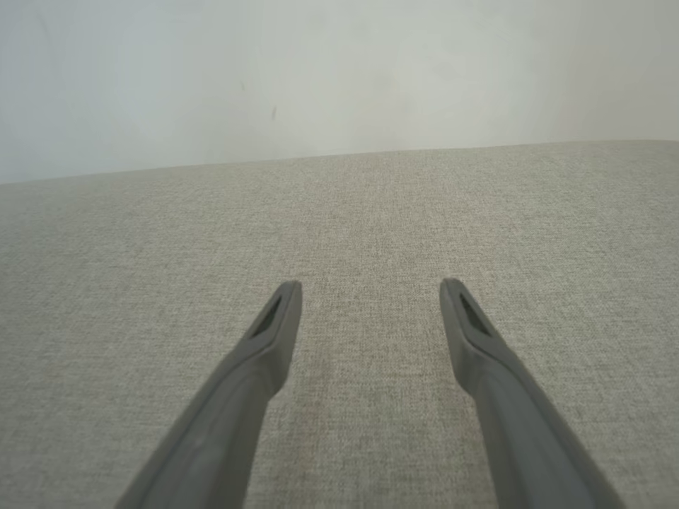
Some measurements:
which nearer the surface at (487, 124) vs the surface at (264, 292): The surface at (264, 292).
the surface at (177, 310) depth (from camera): 6.5 inches.
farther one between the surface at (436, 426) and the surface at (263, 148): The surface at (263, 148).
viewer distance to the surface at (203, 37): 17.8 inches.
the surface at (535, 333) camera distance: 5.0 inches.
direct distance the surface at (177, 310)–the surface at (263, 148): 15.8 inches.
